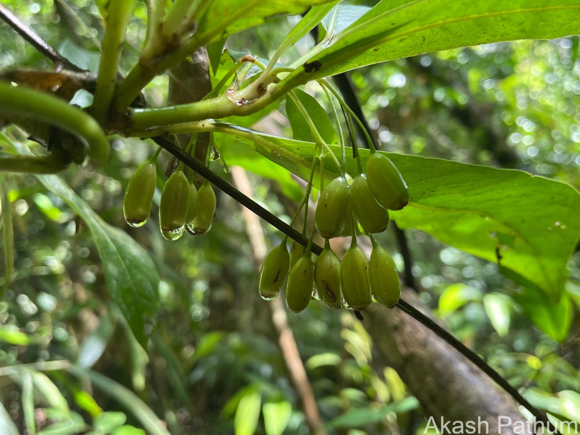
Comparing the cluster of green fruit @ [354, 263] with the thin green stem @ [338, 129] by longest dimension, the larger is the cluster of green fruit.
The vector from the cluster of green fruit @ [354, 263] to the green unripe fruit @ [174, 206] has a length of 4.5 centimeters.
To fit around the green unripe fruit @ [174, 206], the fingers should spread 0.7 centimeters.
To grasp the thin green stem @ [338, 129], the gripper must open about 0.1 centimeters.
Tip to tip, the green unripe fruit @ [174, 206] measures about 1.7 centimeters.
